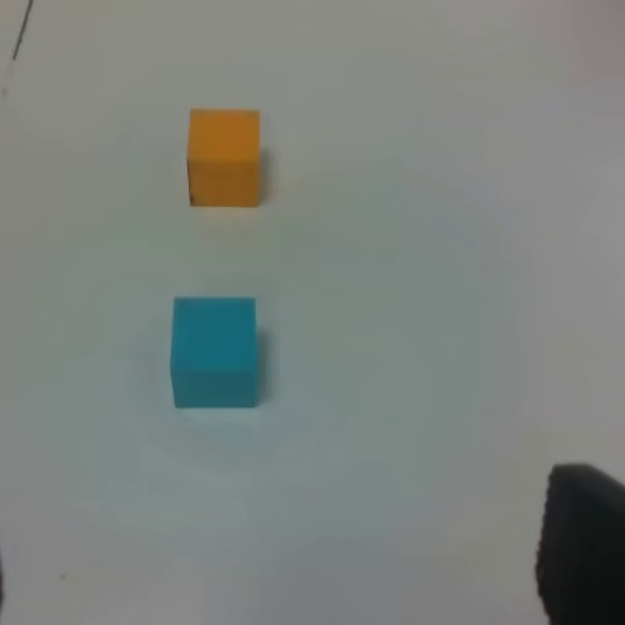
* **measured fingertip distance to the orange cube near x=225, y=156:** 35 centimeters.
